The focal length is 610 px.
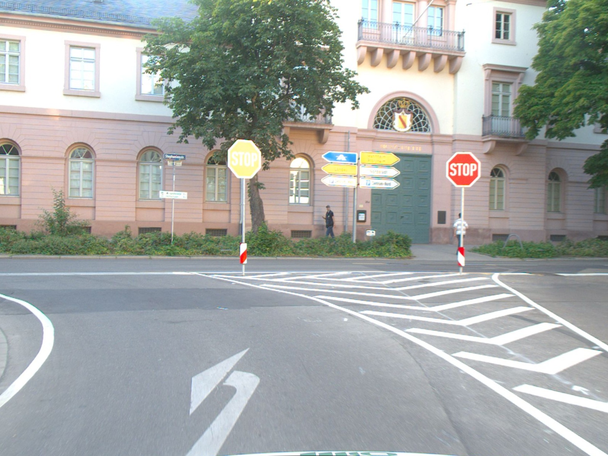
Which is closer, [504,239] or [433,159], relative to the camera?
[504,239]

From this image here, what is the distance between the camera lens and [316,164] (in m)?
30.1

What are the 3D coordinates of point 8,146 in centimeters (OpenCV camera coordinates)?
(-1499, -395, 3143)

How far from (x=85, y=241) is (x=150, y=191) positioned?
6.84 m

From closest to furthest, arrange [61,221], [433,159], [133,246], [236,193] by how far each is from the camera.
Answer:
[133,246] < [61,221] < [236,193] < [433,159]

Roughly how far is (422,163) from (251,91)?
1313cm

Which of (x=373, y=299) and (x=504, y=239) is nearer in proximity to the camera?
(x=373, y=299)

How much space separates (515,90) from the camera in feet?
107

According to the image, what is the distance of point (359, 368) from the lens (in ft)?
20.4

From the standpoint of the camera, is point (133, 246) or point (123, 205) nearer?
point (133, 246)

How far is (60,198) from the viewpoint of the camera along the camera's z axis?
23890mm

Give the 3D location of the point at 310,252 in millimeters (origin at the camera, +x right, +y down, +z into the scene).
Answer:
(251, 910, 24256)

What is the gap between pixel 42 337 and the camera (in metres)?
7.63

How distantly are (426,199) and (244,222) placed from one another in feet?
32.3

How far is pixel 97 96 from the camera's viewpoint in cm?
2792

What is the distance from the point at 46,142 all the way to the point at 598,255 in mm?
24978

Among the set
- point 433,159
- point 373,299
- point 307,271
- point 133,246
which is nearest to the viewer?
point 373,299

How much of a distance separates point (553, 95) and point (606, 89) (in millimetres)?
2903

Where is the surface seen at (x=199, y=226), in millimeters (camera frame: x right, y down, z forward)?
(-4923, -55, 29087)

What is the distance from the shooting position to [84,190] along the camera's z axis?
28269 mm

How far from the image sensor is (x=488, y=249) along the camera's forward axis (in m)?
27.8

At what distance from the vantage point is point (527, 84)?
92.6 ft

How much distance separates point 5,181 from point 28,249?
297 inches
